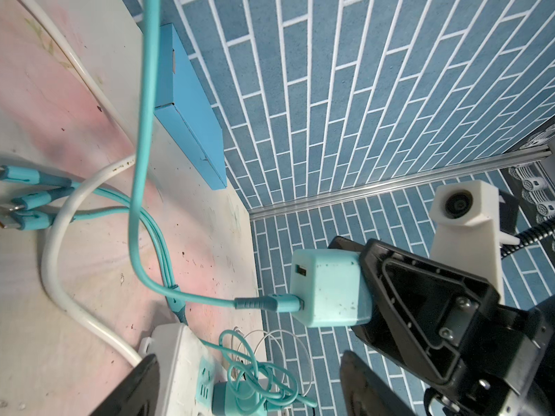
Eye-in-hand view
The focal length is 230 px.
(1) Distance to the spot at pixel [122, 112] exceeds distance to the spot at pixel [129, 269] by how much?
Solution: 2.9 cm
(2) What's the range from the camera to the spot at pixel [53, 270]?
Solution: 10.9 cm
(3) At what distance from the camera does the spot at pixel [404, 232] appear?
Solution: 80.1 cm
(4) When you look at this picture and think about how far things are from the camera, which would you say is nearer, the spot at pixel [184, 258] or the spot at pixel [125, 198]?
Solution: the spot at pixel [125, 198]
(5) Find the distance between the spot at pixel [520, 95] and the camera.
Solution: 57.7 cm
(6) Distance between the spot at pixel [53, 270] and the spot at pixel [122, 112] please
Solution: 14.4 cm
